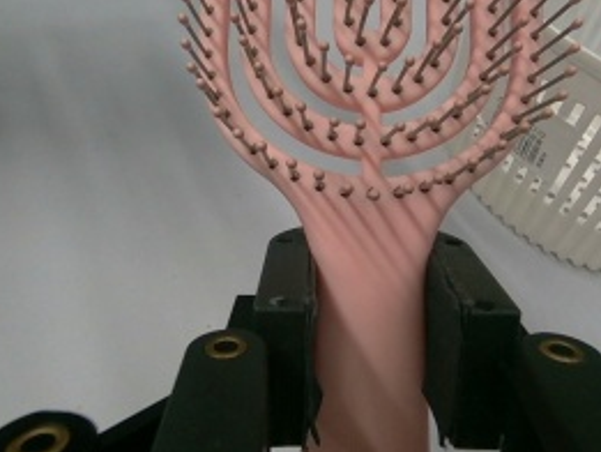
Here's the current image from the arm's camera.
more distant of pixel (551, 178) / pixel (335, 328): pixel (551, 178)
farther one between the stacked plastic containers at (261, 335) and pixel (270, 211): no stacked plastic containers visible
pixel of the pink handle: (369, 335)
